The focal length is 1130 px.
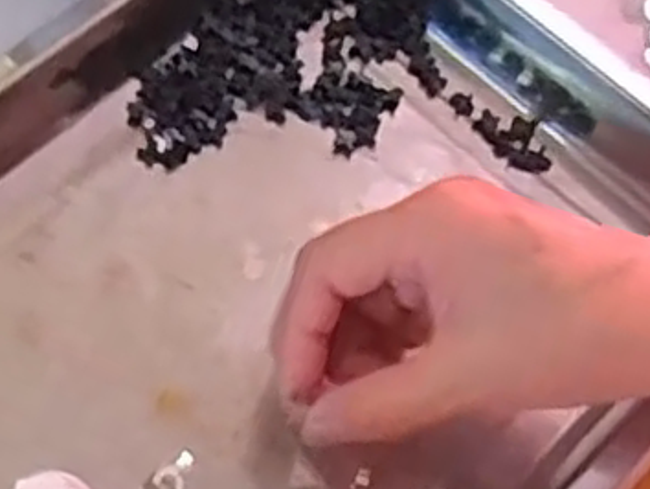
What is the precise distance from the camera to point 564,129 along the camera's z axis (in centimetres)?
47.7

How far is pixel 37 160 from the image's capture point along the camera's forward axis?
45.6 cm

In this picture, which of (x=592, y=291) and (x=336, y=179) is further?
(x=336, y=179)

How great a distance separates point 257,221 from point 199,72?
71 mm

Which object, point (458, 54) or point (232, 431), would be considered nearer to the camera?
point (232, 431)

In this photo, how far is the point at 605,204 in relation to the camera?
1.560 feet

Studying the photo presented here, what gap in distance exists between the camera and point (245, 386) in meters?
0.421

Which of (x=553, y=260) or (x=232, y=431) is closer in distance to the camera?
(x=553, y=260)

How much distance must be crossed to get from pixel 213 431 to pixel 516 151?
17.7 centimetres

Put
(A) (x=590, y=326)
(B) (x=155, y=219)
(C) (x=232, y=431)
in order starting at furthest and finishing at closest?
(B) (x=155, y=219), (C) (x=232, y=431), (A) (x=590, y=326)

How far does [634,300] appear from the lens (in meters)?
0.336

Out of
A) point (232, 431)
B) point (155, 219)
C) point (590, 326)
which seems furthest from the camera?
point (155, 219)

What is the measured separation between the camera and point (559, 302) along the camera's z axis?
1.095ft

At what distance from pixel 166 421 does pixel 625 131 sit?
8.72 inches

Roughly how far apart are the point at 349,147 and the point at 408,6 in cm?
7.5

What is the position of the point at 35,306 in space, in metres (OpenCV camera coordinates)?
(-0.112, 0.024, 0.429)

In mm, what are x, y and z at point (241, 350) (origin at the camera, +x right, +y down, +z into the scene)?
(-32, 40, 428)

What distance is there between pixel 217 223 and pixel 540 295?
0.537ft

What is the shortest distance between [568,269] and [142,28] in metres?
0.235

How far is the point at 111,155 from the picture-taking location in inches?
18.35

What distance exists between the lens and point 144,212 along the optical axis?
1.492 ft

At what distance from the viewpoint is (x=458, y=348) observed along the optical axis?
1.094ft

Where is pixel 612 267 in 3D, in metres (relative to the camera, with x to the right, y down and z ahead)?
(0.084, 0.007, 0.338)
